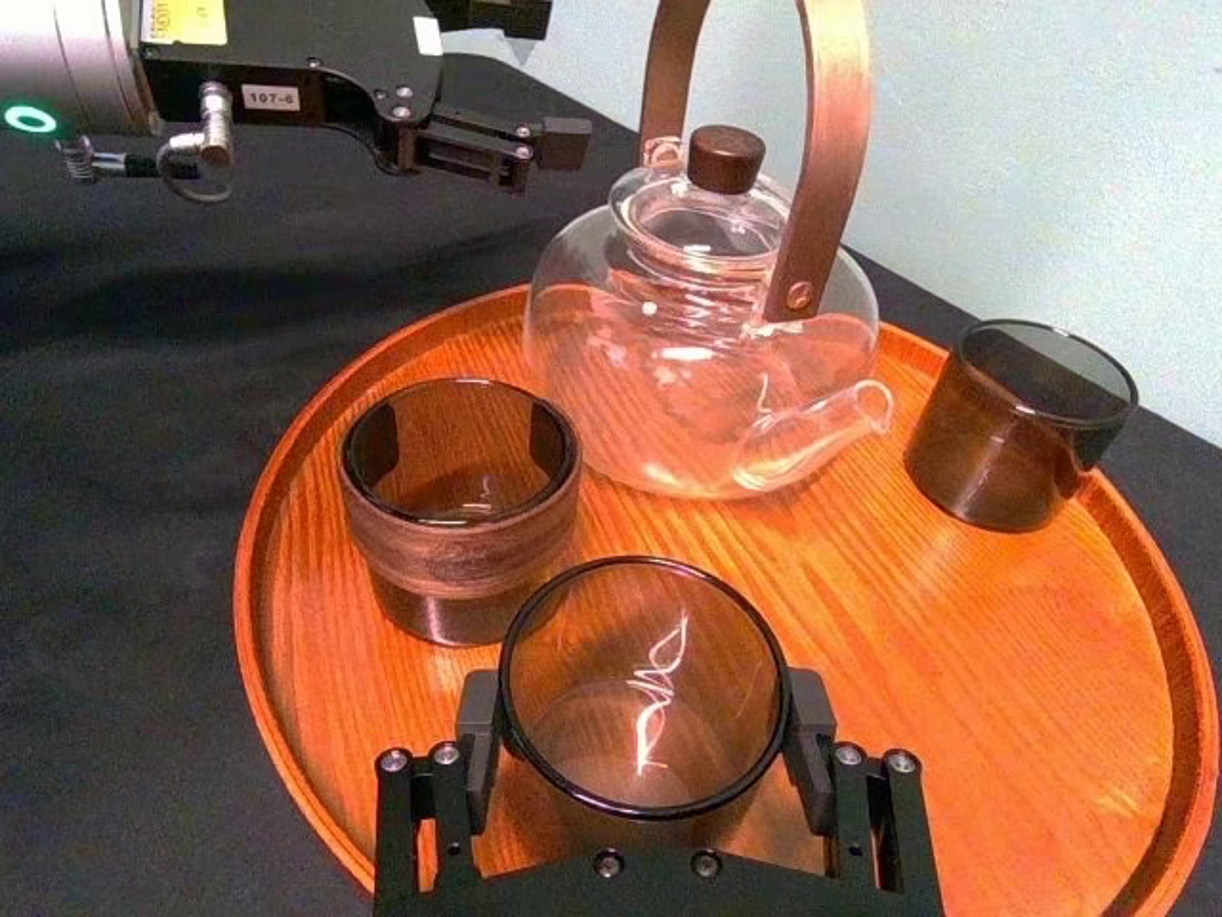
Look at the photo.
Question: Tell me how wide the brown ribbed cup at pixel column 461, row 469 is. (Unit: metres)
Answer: Approx. 0.064 metres

